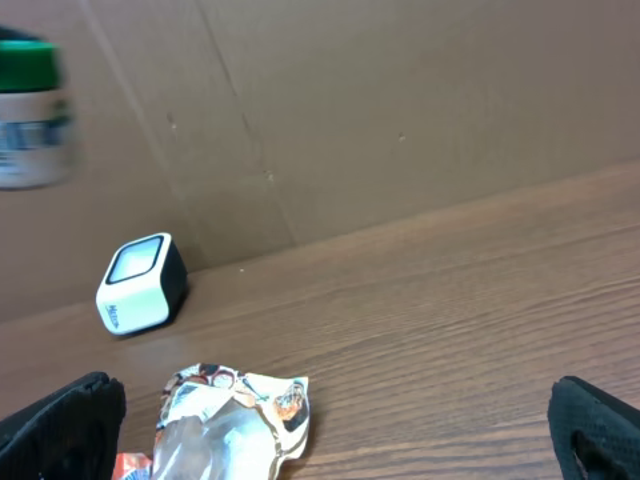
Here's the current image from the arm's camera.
How do I reposition the tool tip sideways and up or down so it's aimed at the green Knorr lid? Roughly is fine.
19 cm left, 6 cm up
Going 9 cm along the direction the fingers point: short of the green Knorr lid still?
yes
